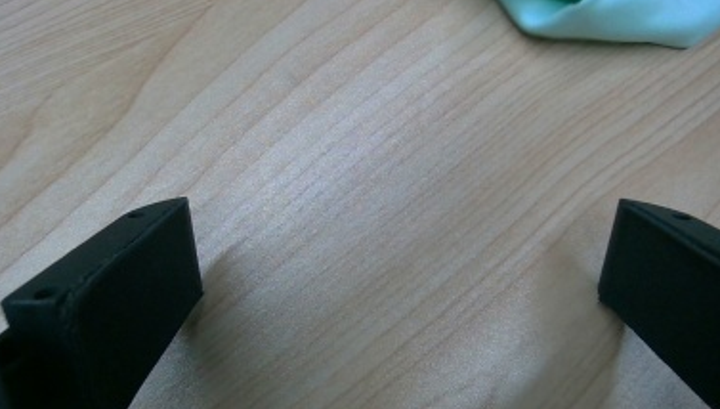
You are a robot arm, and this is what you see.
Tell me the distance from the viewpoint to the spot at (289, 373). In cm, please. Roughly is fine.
9 centimetres.
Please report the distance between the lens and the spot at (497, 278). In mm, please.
97 millimetres.
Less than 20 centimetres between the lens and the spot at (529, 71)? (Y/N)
Y.
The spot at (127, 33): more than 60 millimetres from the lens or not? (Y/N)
Y.
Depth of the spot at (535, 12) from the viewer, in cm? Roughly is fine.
12 centimetres.
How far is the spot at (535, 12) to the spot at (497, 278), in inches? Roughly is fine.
3 inches.
